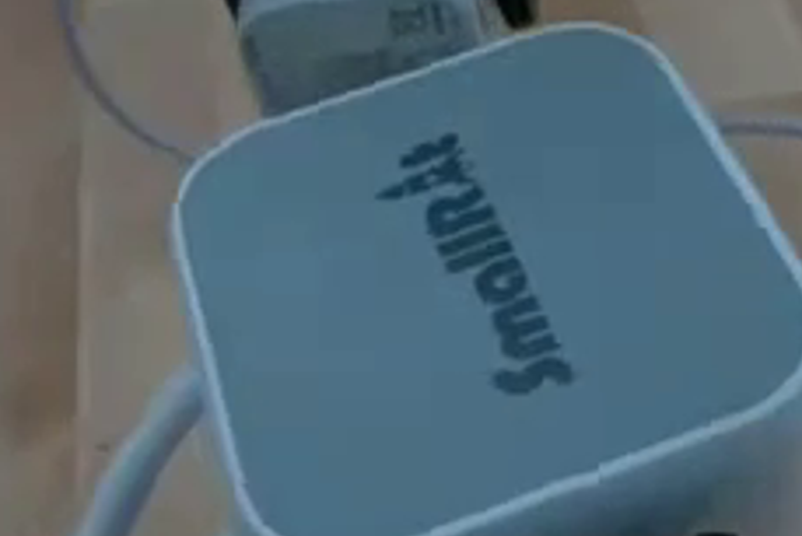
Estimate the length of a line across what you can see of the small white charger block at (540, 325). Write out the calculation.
Real size: about 5.7 cm
Endpoints: (236, 494), (763, 203)
Size in the image = sqrt((763 - 236)^2 + (494 - 203)^2) = 602 px
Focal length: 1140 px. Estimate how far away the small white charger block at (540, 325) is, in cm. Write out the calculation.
Depth = focal length * real size / size in the image = 1140 * 5.7 / 602 = 10.8 cm
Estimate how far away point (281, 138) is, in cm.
12.2
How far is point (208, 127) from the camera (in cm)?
33.6
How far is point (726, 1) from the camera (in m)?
0.342
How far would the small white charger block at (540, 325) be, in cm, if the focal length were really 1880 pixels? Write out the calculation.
Depth = focal length * real size / size in the image = 1880 * 5.7 / 602 = 17.8 cm
